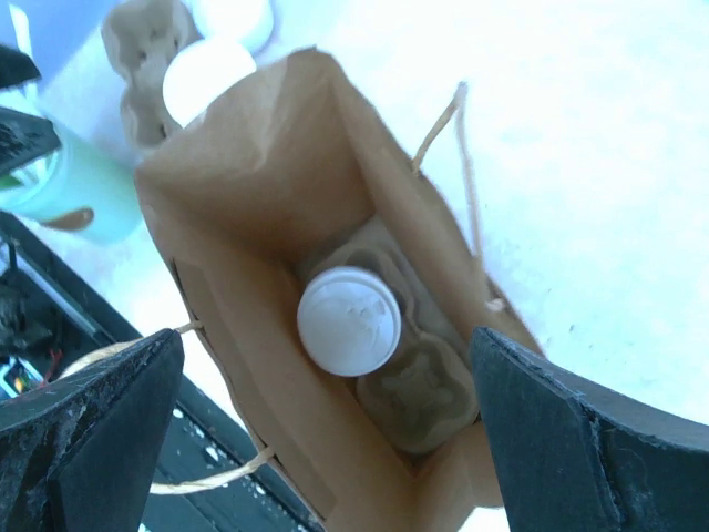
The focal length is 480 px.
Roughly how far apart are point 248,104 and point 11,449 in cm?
23.3

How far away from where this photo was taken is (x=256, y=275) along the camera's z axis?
388 mm

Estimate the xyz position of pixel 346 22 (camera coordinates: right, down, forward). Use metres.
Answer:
(-0.011, -0.311, 0.612)

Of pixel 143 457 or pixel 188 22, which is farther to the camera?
pixel 188 22

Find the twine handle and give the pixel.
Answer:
(203, 483)

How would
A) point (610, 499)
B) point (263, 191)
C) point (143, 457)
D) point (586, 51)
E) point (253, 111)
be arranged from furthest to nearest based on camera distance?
1. point (586, 51)
2. point (263, 191)
3. point (253, 111)
4. point (143, 457)
5. point (610, 499)

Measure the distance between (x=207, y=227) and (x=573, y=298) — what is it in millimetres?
383

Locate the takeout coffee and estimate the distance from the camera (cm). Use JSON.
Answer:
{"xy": [350, 321], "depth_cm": 39.2}

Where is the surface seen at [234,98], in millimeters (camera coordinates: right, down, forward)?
(-66, -92, 262)

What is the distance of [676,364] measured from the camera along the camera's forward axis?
0.486m

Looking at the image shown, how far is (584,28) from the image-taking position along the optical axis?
0.570 m

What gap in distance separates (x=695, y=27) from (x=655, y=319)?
1.119ft

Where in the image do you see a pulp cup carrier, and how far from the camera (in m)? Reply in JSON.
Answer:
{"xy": [429, 381], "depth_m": 0.501}

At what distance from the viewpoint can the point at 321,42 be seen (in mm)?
610

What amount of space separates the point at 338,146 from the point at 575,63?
37.4 cm

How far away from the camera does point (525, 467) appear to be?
0.356 feet

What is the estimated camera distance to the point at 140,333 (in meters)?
0.564

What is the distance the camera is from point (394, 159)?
25.2cm

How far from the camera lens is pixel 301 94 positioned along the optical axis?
0.906 ft

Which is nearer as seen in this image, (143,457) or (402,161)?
(143,457)
